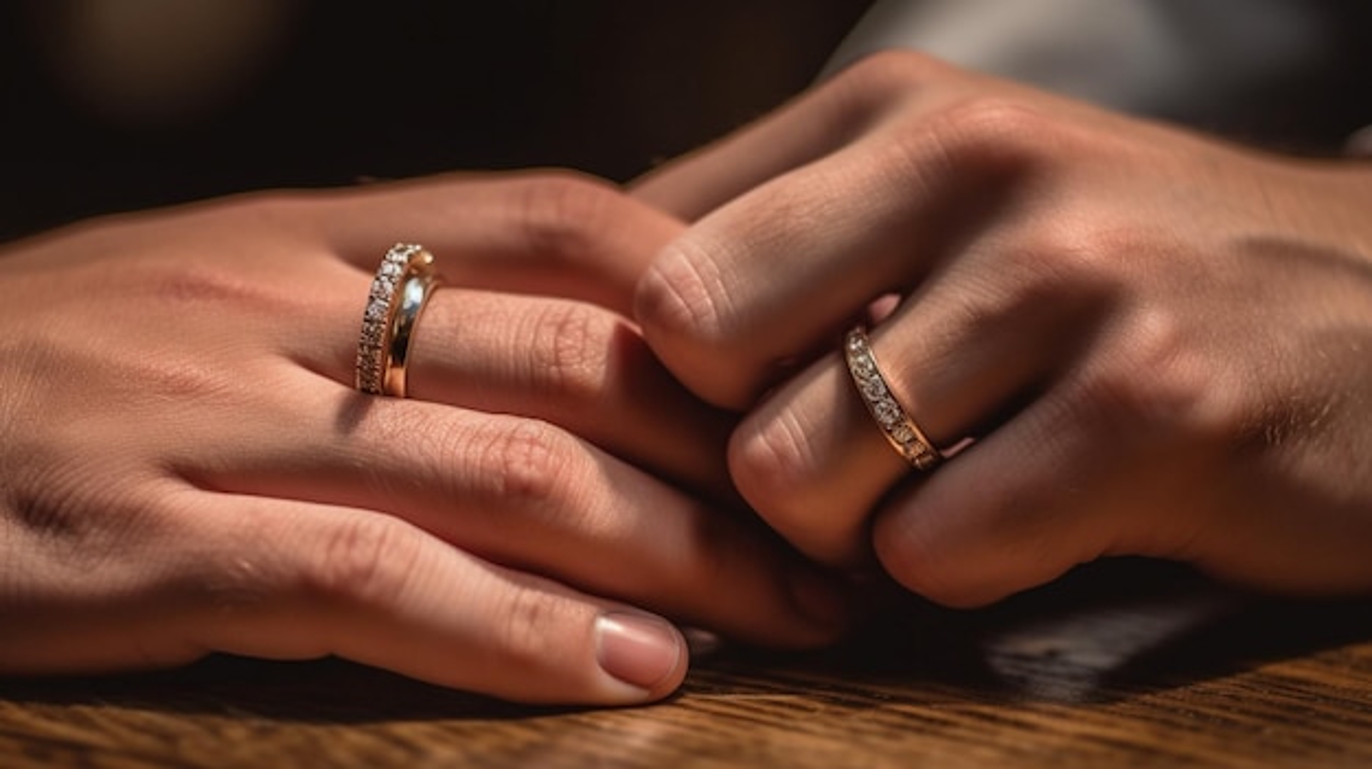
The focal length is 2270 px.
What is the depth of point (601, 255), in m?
0.298
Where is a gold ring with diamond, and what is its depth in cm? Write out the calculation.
Position in the image: (393, 318)
Endpoints: (373, 393), (413, 244)
Apparent size = √((413 − 373)² + (393 − 244)²) = 154 px
True size ≈ 1.9 cm
Distance = focal length × true size ÷ apparent size = 2270 × 1.9 ÷ 154 = 28.0 cm
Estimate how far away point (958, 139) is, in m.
0.275
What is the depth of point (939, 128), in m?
0.276
